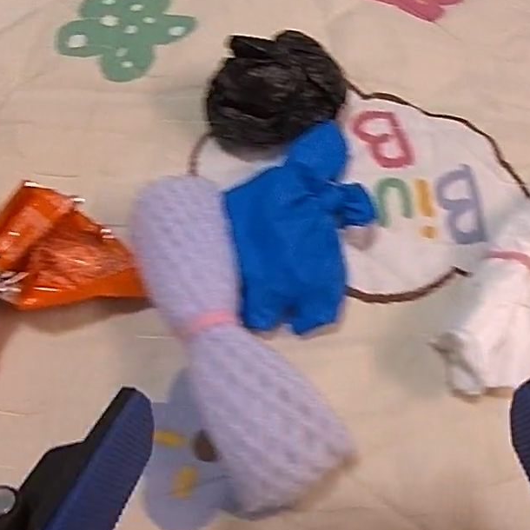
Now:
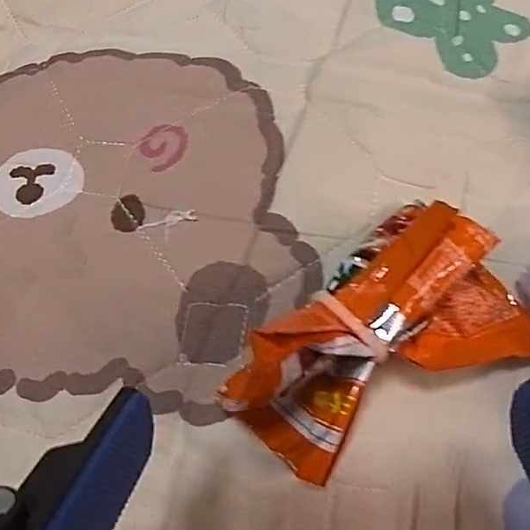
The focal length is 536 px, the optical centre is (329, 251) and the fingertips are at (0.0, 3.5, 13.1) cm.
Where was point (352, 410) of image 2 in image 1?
out of view
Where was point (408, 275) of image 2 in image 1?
out of view
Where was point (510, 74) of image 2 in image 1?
[165, 69]
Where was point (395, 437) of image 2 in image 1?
[24, 371]
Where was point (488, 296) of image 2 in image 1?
[99, 253]
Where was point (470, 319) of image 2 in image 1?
[78, 271]
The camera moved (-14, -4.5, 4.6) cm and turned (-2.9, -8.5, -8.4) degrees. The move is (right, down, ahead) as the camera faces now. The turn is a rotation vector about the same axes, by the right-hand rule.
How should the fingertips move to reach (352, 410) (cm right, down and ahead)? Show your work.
Match in image 1: out of view, so can't triangulate
Depth by eye ~ 17.1 cm
Right of the camera = (x - centre x) * depth / focal length = (352 - 329) * 17.1 / 536 = 0.7 cm
Down from the camera = (y - centre y) * depth / focal length = (410 - 251) * 17.1 / 536 = 5.1 cm
Offset = (right, down, depth) - fingertips = (0.7, 5.1, 17.1) - (0.0, 3.5, 13.1) = (0.7, 1.6, 4.0) cm
Between the fingers? no
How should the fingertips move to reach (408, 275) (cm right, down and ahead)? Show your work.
Match in image 1: out of view, so can't triangulate
Depth by eye ~ 17.9 cm
Right of the camera = (x - centre x) * depth / focal length = (408 - 329) * 17.9 / 536 = 2.6 cm
Down from the camera = (y - centre y) * depth / focal length = (275 - 251) * 17.9 / 536 = 0.8 cm
Offset = (right, down, depth) - fingertips = (2.6, 0.8, 17.9) - (0.0, 3.5, 13.1) = (2.6, -2.7, 4.8) cm
Between the fingers? no
